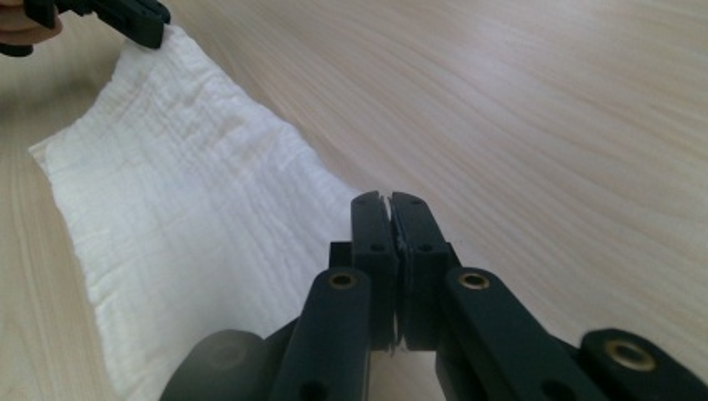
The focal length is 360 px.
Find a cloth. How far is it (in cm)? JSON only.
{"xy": [202, 203], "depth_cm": 21.4}
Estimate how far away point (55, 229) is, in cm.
22.6
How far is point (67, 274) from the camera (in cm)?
20.4
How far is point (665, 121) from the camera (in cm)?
19.9
